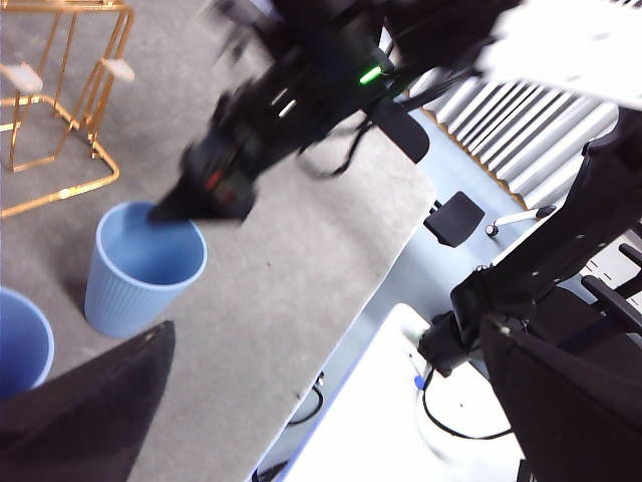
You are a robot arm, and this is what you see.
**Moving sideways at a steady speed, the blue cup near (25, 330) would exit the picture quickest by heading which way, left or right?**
left

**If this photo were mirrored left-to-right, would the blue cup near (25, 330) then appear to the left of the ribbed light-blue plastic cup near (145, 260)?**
no

